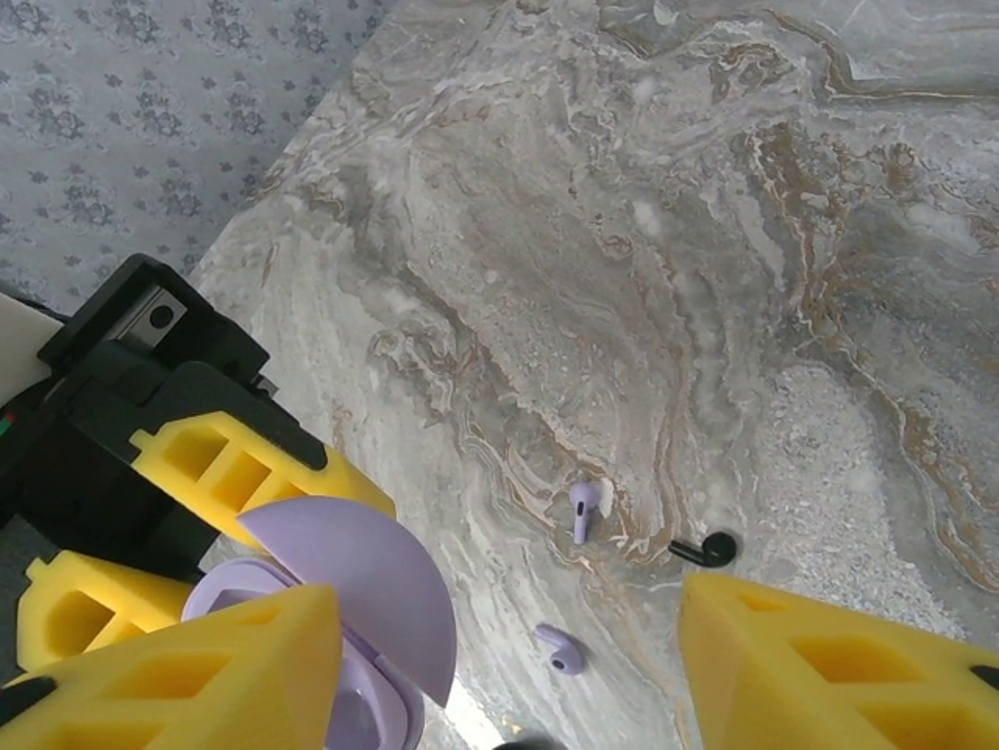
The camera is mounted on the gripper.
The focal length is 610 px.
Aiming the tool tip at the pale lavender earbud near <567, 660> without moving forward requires three centimetres to the right and nineteen centimetres down.
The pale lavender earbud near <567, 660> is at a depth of thirty-one centimetres.
